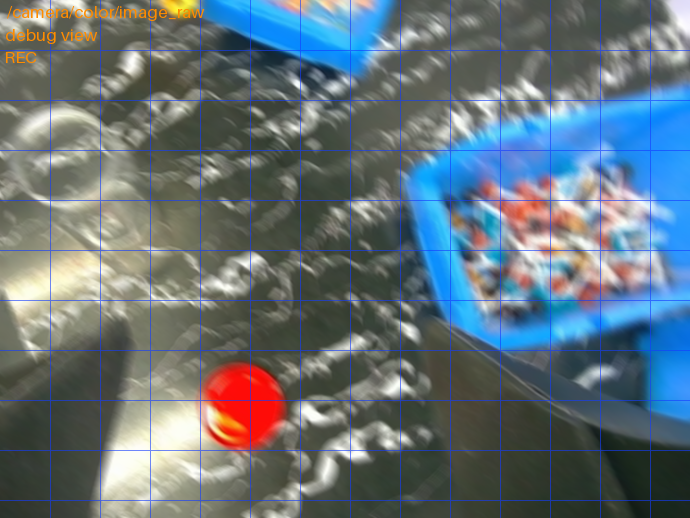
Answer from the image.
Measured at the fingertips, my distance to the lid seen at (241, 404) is 27.2 cm.
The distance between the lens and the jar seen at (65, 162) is 34.9 cm.
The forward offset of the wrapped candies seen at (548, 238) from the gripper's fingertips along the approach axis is 21.5 cm.
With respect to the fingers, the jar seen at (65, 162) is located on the left.
